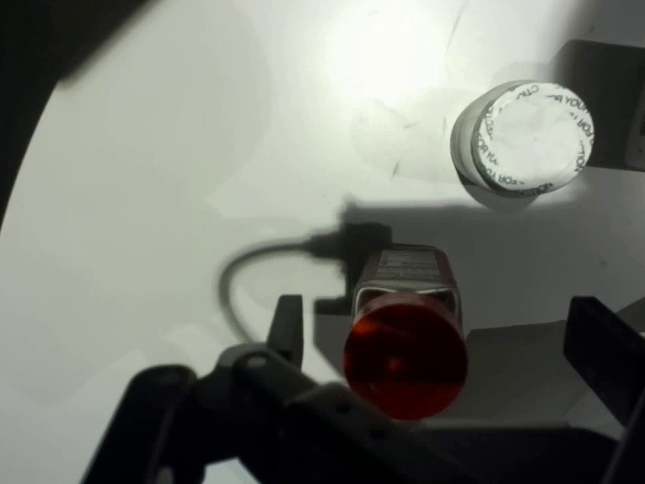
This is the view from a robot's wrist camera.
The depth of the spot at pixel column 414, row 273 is 0.204 metres.
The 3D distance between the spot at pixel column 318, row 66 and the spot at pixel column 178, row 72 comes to 0.080 metres.
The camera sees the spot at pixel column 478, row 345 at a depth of 0.275 metres.
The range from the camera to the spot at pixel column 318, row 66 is 0.263 metres.
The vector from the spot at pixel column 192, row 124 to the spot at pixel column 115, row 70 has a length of 0.054 metres.
